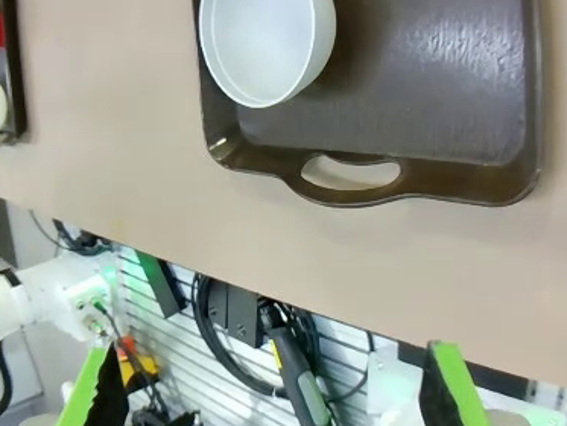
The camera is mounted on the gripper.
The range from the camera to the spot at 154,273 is 912 mm.
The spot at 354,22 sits 364 mm from the camera.
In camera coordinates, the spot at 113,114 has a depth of 624 mm.
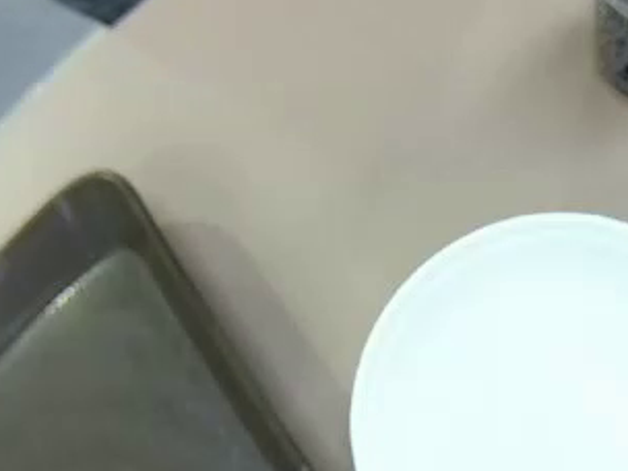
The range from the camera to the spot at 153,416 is 260 mm.
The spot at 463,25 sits 288 mm from the camera.
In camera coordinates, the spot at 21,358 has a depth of 280 mm.
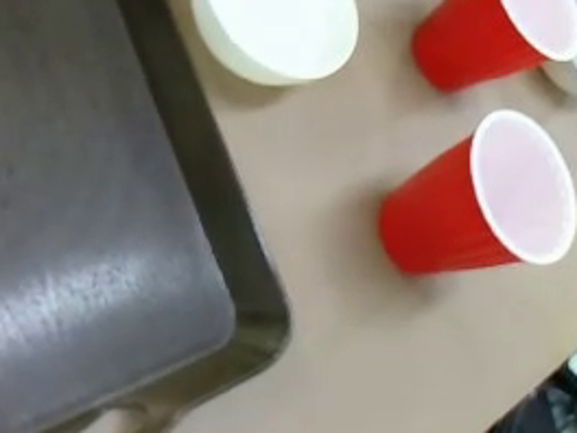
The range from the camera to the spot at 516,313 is 661 mm.
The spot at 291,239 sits 535 mm from the camera.
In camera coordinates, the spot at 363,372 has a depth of 547 mm.
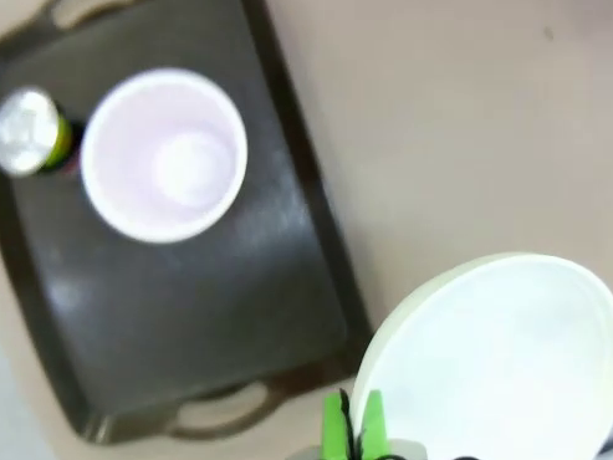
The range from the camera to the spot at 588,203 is 424 mm.
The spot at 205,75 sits 354 mm from the camera.
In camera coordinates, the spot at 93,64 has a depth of 338 mm.
